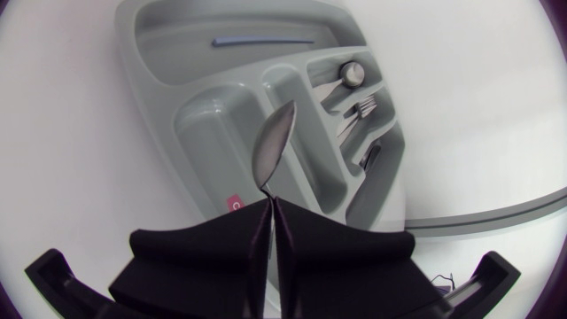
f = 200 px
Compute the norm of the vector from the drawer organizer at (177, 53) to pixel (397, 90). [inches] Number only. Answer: 23.3
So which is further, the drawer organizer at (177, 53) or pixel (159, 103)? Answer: drawer organizer at (177, 53)
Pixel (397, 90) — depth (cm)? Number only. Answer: 51.0
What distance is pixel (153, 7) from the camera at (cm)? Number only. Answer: 9.4
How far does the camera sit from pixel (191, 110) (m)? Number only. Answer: 0.115
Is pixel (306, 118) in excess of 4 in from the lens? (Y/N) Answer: Y
